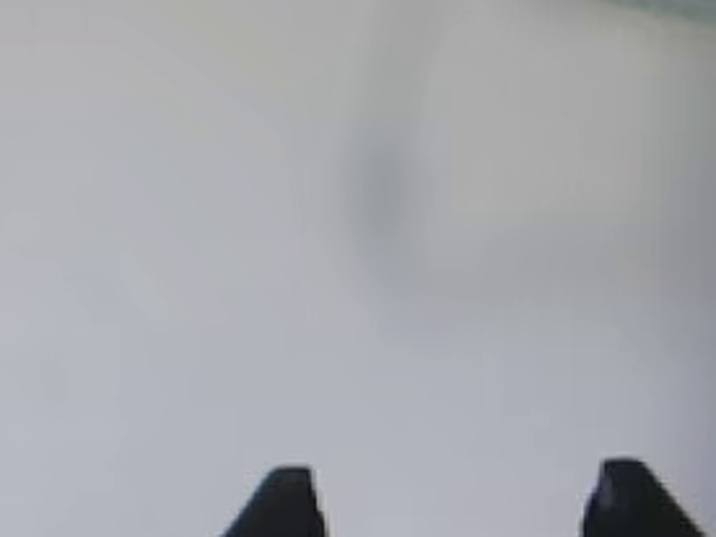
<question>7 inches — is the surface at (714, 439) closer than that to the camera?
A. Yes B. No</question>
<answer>B. No</answer>
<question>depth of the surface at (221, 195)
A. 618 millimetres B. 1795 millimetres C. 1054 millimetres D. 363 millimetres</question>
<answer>D. 363 millimetres</answer>
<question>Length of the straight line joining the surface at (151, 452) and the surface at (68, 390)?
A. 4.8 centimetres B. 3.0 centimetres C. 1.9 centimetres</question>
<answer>B. 3.0 centimetres</answer>
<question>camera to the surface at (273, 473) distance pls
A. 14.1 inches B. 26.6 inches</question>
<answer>A. 14.1 inches</answer>
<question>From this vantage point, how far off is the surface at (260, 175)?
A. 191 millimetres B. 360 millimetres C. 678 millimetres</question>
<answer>B. 360 millimetres</answer>
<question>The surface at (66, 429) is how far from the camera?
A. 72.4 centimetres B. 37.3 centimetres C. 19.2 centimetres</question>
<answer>B. 37.3 centimetres</answer>
